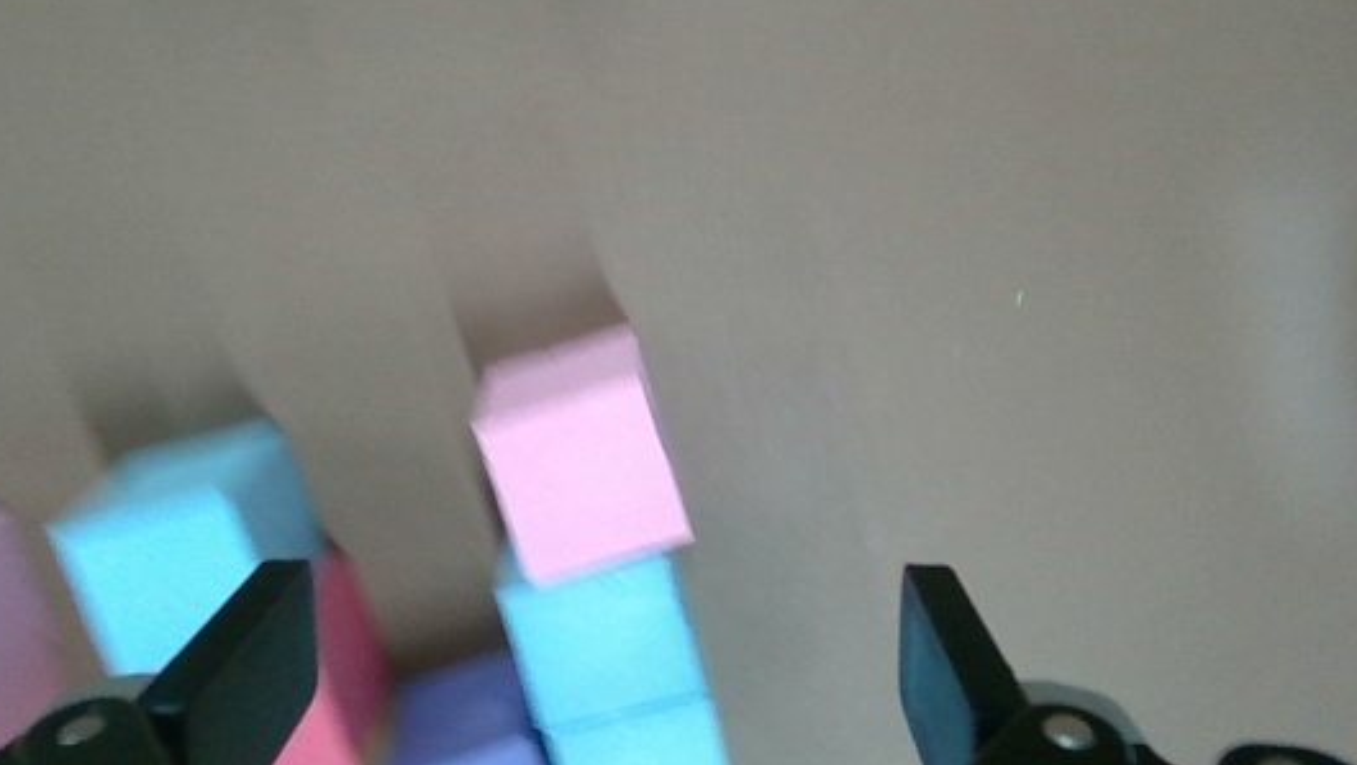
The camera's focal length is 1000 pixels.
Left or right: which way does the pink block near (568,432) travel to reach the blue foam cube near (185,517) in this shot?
left

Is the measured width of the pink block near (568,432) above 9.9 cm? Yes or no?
No

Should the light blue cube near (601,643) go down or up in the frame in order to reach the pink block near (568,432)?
up

